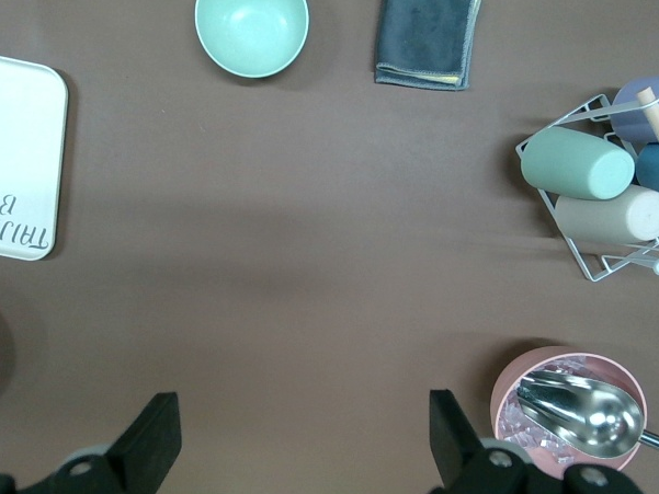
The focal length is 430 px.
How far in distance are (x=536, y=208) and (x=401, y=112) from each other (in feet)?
0.759

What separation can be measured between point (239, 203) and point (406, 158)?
0.777ft

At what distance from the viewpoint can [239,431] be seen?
648mm

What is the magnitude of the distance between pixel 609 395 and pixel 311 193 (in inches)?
18.58

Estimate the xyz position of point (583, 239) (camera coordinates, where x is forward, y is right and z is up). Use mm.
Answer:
(519, 316, 10)

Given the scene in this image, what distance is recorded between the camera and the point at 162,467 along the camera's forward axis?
0.135 meters

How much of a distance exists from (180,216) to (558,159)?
0.483m

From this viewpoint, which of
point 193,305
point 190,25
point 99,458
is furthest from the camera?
point 193,305

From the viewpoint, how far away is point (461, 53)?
0.544 m

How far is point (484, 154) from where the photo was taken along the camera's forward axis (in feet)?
1.883

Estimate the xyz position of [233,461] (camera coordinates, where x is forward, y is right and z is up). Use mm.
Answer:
(657, -149, -332)

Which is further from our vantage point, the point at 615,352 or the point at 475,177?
the point at 615,352

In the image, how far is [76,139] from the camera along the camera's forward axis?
57.5cm

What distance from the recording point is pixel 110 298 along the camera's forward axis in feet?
2.012

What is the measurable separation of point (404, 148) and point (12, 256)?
567 mm

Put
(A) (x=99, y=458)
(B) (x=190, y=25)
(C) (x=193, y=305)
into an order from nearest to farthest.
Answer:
(A) (x=99, y=458)
(B) (x=190, y=25)
(C) (x=193, y=305)

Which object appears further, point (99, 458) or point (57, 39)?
point (57, 39)

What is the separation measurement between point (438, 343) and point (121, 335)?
464mm

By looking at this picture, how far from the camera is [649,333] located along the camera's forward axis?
0.616 meters

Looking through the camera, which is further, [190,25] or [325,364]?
[325,364]

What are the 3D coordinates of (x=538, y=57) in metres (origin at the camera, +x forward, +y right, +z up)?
(0.552, 0.277, 0.251)

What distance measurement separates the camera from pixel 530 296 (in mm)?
608

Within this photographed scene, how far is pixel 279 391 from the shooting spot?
63.6cm
